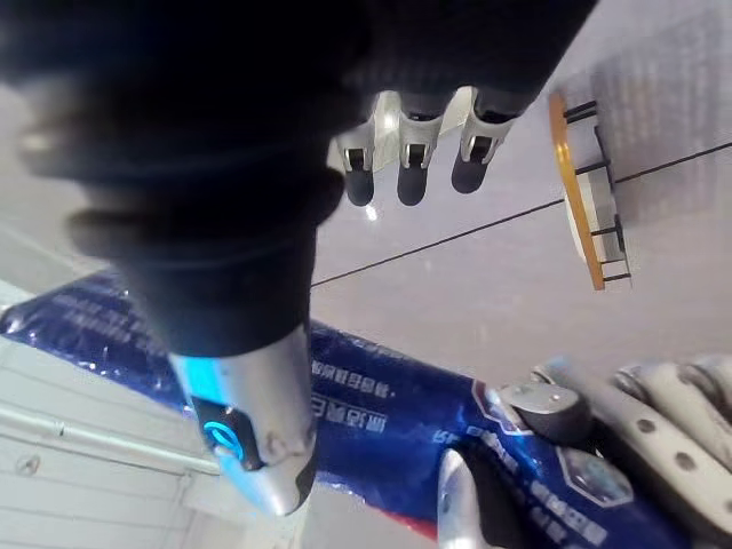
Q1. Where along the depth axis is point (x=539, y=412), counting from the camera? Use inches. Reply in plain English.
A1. It's about 3.7 in away.

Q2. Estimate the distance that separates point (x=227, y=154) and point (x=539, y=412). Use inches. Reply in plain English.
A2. My estimate is 3.9 in.

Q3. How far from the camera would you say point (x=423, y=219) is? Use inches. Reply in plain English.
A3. 23.9 in from the camera.

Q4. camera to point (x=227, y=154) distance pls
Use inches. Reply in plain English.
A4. Maybe 2.1 in.

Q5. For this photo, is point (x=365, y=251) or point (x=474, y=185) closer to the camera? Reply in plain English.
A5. Should be point (x=474, y=185).

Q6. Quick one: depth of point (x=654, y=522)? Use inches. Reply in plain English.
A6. I'd say 3.0 in.

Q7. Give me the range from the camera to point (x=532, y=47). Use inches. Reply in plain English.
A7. The camera is 2.9 in from point (x=532, y=47).

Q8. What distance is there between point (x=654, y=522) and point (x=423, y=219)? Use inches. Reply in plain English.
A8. Around 22.1 in, point to point.

